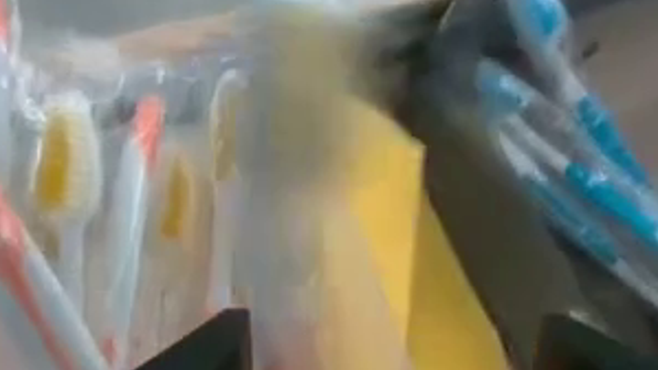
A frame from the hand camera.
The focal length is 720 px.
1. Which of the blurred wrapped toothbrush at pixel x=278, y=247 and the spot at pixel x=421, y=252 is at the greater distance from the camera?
the spot at pixel x=421, y=252
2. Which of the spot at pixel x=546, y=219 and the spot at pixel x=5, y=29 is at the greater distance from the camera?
the spot at pixel x=546, y=219
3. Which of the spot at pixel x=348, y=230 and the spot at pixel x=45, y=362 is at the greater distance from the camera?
the spot at pixel x=348, y=230
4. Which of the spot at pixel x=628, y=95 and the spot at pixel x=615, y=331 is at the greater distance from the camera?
the spot at pixel x=628, y=95
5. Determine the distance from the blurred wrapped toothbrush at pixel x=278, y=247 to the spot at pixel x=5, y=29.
roughly 85 millimetres
